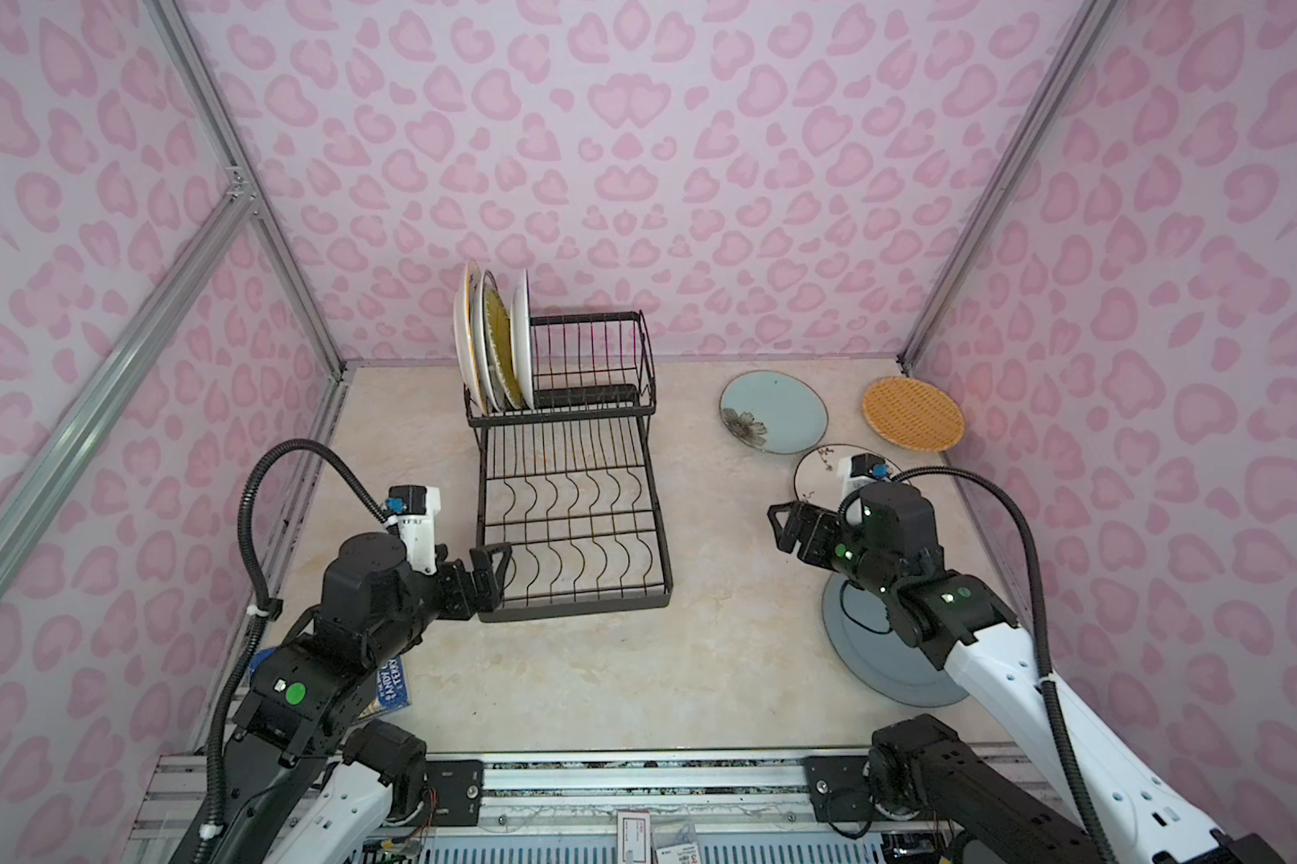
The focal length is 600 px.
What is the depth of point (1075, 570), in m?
0.864
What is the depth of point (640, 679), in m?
0.840
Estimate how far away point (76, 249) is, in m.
0.667
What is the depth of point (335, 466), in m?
0.570
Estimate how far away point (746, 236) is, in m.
1.059
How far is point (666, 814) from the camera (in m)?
0.734
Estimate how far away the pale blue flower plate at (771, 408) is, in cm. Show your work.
Actual span ~ 20.1 cm
Opposite edges: (718, 395), (824, 421)
Span in the image = sqrt((824 - 718)**2 + (421 - 395)**2) = 109 px
Distance from the camera = focal length * actual span / span in the image = 600 * 20.1 / 109 = 110.6 cm
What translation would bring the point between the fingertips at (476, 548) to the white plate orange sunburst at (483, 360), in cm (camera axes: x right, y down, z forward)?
0.0, -22.7, 4.2
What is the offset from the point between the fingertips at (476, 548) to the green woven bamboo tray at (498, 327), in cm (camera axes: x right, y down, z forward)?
1.7, -27.1, 6.0
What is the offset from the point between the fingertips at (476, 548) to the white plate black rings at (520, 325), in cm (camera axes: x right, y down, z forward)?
4.5, -27.5, 6.5
